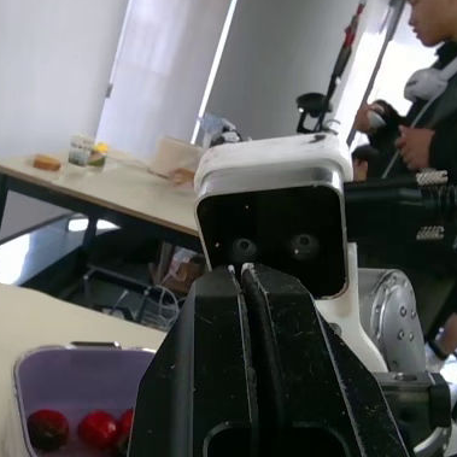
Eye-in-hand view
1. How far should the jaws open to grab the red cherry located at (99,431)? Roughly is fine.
The real-world width of the red cherry located at (99,431) is close to 3 cm.
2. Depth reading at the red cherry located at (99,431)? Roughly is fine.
Relative to the camera, the red cherry located at (99,431) sits at a depth of 37 cm.
